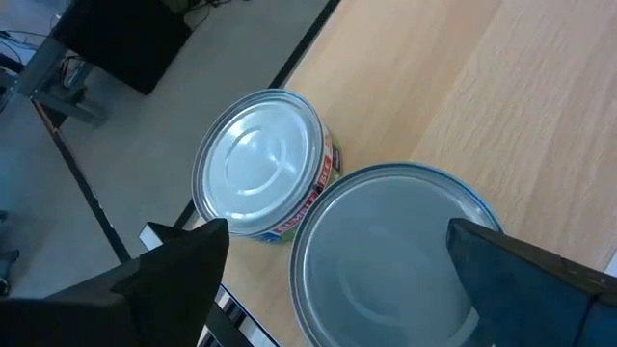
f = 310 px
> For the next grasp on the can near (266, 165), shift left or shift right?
left
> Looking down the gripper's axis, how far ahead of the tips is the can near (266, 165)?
around 2.0 in
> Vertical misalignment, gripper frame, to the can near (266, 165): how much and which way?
up 0.3 in
